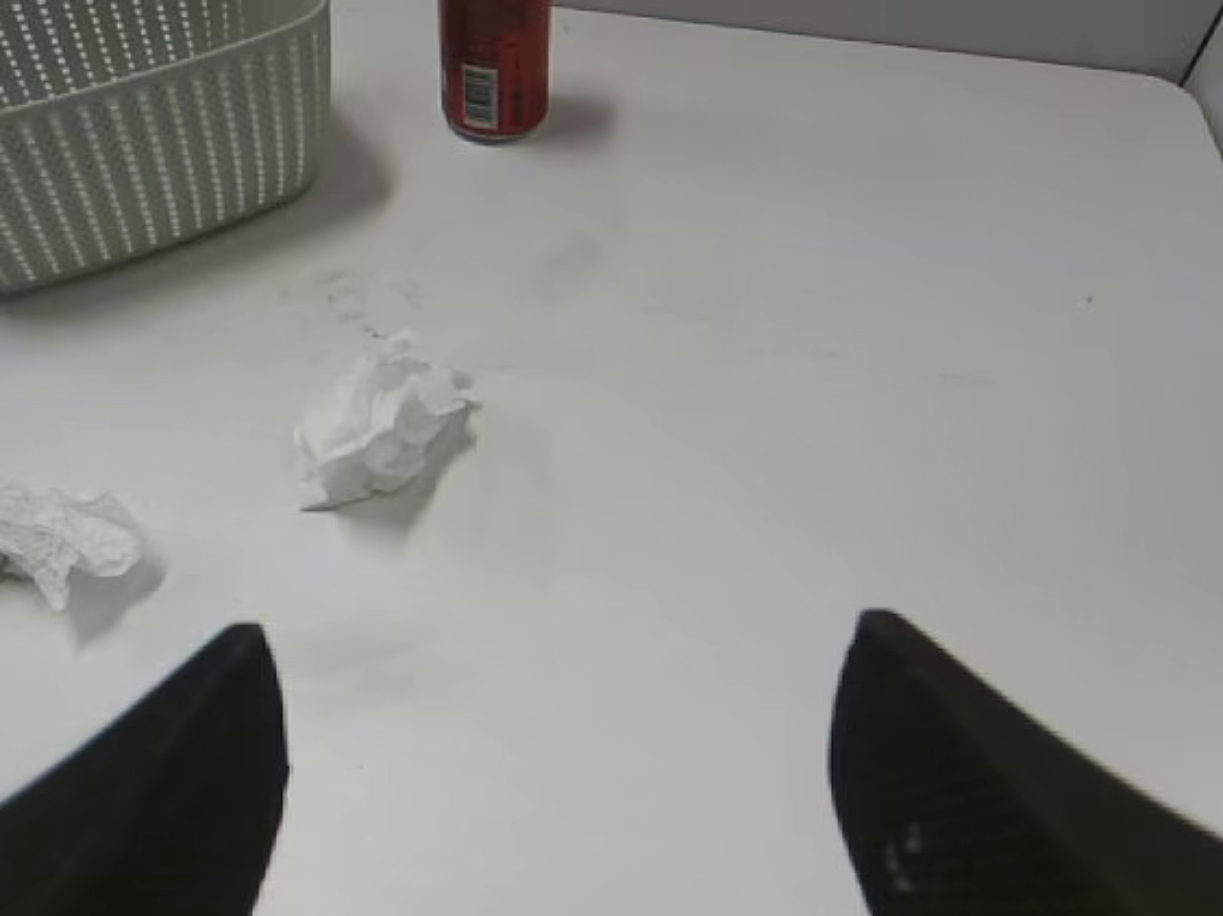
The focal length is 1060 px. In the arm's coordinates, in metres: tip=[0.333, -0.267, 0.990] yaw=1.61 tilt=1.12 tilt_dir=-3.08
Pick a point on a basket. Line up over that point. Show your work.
Basket: pixel (96, 164)
Where the gripper would land: below the picture
Offset right in the picture ≈ -0.185 m
Offset up in the picture ≈ 0.310 m
Picture right, in the arm's axes = (cos(yaw), sin(yaw)) = (cos(1.61), sin(1.61)) = (-0.039, 0.999)
Picture up, in the arm's axes = (-sin(yaw), cos(yaw)) = (-0.999, -0.039)
Move = offset right × picture right + offset up × picture up = -0.185 × (-0.039, 0.999) + 0.310 × (-0.999, -0.039) = (-0.302, -0.197) m
New position = tip + move = (0.333, -0.267) + (-0.302, -0.197) = (0.031, -0.464) m
Length of the move = √((-0.302)² + (-0.197)²) = 0.361 m
Lined up already (within 0.02 m)? 0.361 ≥ 0.02, so no
